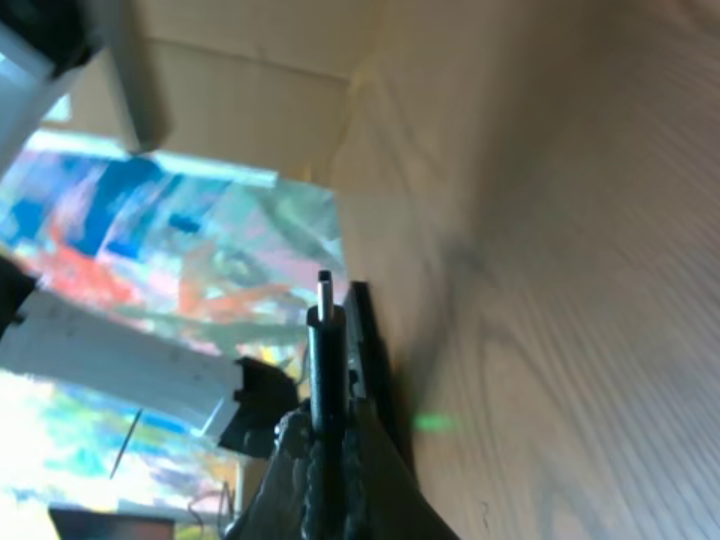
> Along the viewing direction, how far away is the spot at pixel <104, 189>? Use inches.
The spot at pixel <104, 189> sits about 36 inches away.
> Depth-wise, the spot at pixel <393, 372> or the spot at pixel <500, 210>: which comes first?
The spot at pixel <500, 210> is nearer.
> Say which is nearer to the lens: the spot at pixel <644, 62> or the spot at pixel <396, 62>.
The spot at pixel <644, 62>, it seems.
